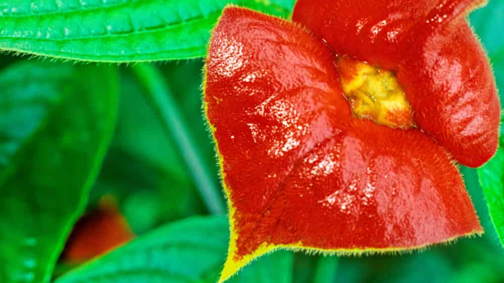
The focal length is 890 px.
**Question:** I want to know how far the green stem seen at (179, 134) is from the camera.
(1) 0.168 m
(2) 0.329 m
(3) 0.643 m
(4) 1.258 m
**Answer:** (1)

